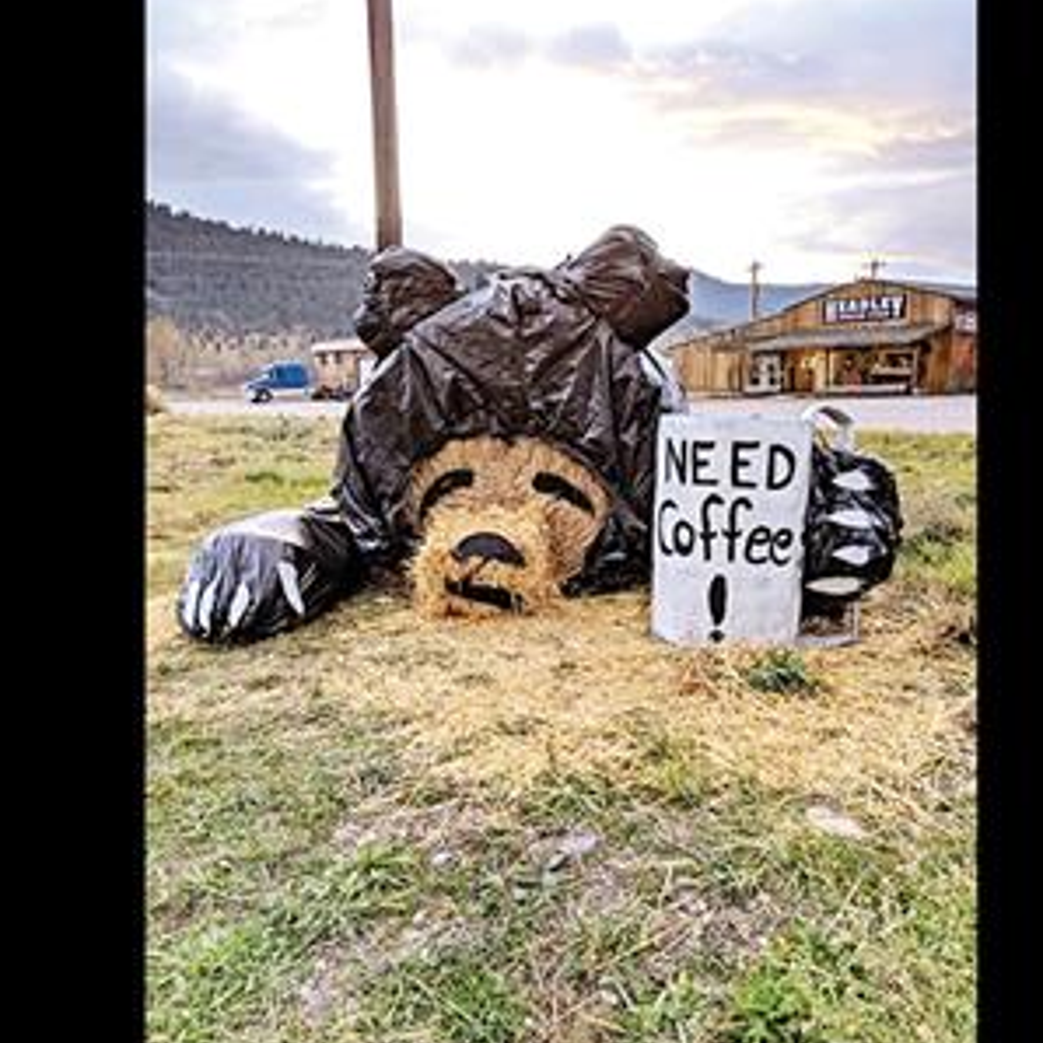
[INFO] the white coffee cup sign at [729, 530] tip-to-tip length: 0.85 m
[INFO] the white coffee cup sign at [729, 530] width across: 0.56 m
